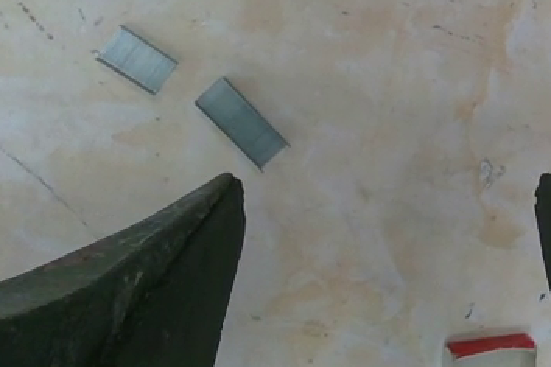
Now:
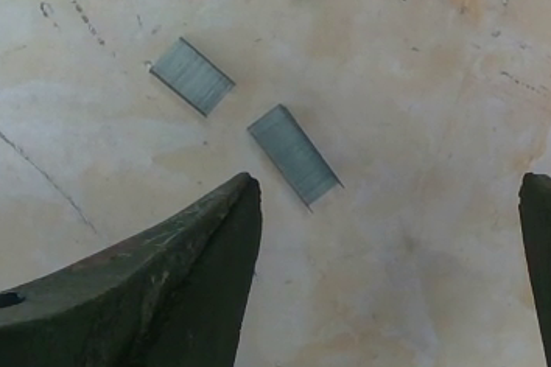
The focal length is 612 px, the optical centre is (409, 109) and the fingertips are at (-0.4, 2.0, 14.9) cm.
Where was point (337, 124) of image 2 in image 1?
[279, 90]
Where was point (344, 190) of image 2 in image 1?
[294, 150]
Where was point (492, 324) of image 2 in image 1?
[456, 263]
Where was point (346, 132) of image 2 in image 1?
[288, 97]
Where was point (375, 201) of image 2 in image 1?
[326, 158]
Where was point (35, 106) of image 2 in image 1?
out of view
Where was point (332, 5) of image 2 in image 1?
out of view
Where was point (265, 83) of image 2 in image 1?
[206, 59]
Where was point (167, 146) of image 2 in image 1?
[124, 125]
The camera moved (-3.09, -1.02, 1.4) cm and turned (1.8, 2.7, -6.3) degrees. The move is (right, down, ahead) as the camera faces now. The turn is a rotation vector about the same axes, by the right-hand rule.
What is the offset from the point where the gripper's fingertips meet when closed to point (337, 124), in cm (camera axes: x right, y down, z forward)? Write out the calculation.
Same point in image 1: (279, 90)
Lens distortion: small
Without the rotation = (279, 90) rotated by (-1.8, -2.7, 6.3) degrees = (251, 93)
Disparity in x = 251 - 337 = -86 px
Pixels from centre = 251 - 409 = -158 px
Depth = (focal length · move right - pixels from centre · move ahead) / disparity = (612 · (-3.09) - (-158) · 1.4) / (-86) = (-1891.08 - (-221.2)) / (-86) = -1669.88 / (-86) = 19.4 cm
Right of the camera = (x - centre x) · depth / focal length = (337 - 409) · 19.4 / 612 = -2.3 cm
Down from the camera = (y - centre y) · depth / focal length = (124 - 109) · 19.4 / 612 = 0.5 cm
From the fingertips = (right, down, depth) - fingertips = (-2.3, 0.5, 19.4) - (-0.4, 2.0, 14.9) = (-1.9, -1.5, 4.5) cm
Between the fingers? no
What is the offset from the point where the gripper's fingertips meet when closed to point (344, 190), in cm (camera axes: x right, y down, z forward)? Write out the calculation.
Same point in image 1: (294, 150)
Lens distortion: small
Without the rotation = (294, 150) rotated by (-1.8, -2.7, 6.3) degrees = (259, 155)
Disparity in x = 259 - 344 = -85 px
Pixels from centre = 259 - 409 = -150 px
Depth = (focal length · move right - pixels from centre · move ahead) / disparity = (612 · (-3.09) - (-150) · 1.4) / (-85) = (-1891.08 - (-210)) / (-85) = -1681.08 / (-85) = 19.8 cm
Right of the camera = (x - centre x) · depth / focal length = (344 - 409) · 19.8 / 612 = -2.1 cm
Down from the camera = (y - centre y) · depth / focal length = (190 - 109) · 19.8 / 612 = 2.6 cm
From the fingertips = (right, down, depth) - fingertips = (-2.1, 2.6, 19.8) - (-0.4, 2.0, 14.9) = (-1.7, 0.6, 4.9) cm
Between the fingers? no
